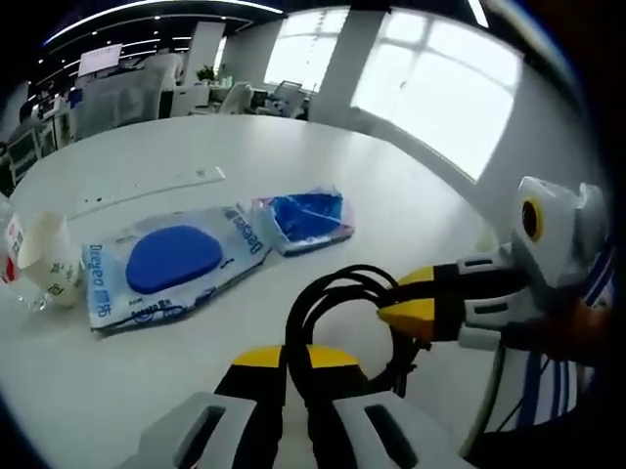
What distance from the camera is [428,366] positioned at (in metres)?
0.185

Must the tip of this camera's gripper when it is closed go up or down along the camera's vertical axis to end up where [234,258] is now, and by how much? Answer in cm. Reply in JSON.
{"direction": "up", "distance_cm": 3.8}

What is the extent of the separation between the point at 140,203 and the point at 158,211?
0.048 metres

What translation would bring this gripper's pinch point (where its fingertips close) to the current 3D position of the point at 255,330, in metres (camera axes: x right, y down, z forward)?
(-0.043, 0.028, 0.056)

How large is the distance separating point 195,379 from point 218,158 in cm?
39.3

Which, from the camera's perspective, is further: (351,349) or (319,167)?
(319,167)

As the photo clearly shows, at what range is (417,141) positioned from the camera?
1.524 m

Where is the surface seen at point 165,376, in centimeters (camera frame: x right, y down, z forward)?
(-12.0, 11.3, 12.4)

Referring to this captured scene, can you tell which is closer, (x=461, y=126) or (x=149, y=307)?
(x=149, y=307)

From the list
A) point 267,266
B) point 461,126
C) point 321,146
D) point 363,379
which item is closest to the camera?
point 363,379

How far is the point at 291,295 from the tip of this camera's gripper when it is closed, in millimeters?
91

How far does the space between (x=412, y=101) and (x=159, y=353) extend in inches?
92.43

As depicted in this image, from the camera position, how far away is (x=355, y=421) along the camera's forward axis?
0.044 m

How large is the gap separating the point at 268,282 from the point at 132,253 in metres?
0.165

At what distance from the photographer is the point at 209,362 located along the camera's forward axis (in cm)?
14.7

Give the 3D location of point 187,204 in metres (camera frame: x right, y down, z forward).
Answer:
(-0.172, -0.062, 0.267)

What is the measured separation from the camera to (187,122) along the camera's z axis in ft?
1.727

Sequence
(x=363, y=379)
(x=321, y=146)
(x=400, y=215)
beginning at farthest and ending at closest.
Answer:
(x=321, y=146), (x=400, y=215), (x=363, y=379)

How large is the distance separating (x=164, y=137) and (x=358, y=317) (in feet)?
2.063

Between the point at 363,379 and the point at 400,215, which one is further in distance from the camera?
the point at 400,215

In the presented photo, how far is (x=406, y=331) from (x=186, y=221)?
0.272 metres

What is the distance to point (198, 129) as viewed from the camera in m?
0.489

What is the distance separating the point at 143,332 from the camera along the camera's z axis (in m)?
0.141

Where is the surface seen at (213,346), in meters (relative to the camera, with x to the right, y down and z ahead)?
(-0.081, 0.089, 0.158)

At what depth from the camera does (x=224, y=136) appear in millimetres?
470

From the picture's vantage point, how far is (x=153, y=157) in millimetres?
341

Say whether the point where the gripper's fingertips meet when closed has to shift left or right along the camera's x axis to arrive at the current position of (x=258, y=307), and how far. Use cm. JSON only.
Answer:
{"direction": "left", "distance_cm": 4.2}
